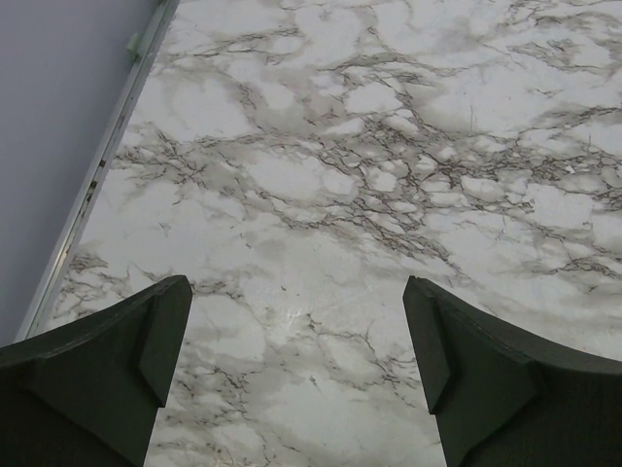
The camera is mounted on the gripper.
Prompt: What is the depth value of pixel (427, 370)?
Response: 126 mm.

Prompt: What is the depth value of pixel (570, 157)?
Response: 356 mm.

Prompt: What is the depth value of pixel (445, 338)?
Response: 107 mm.

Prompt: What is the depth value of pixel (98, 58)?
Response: 446 mm.

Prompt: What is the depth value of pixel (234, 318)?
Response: 340 mm.

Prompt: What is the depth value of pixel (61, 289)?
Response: 368 mm.

